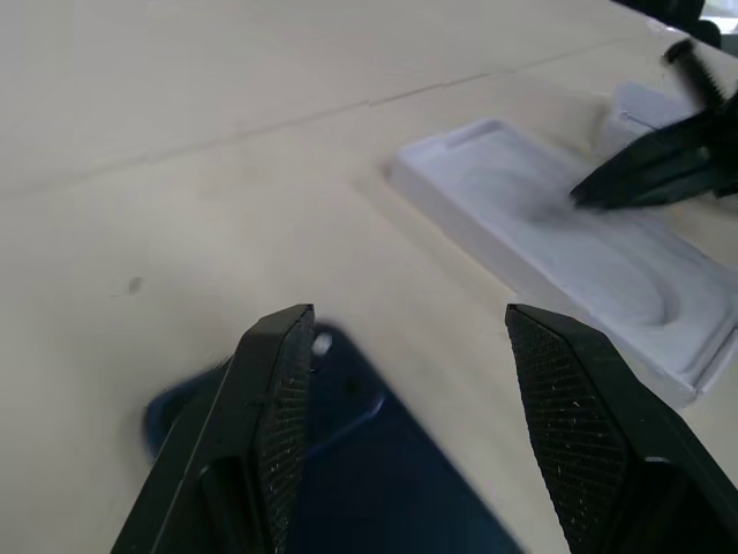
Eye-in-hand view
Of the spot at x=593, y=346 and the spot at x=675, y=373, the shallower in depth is the spot at x=593, y=346.
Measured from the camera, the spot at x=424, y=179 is 236 millimetres away.
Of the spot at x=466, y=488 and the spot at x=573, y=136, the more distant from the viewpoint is the spot at x=573, y=136.
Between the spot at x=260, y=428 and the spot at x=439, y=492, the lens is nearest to the spot at x=260, y=428.
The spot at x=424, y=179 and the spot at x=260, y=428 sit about 193 millimetres from each other.
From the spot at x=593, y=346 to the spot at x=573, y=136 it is 298 millimetres.
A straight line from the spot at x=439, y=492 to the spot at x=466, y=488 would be 8 millimetres long.
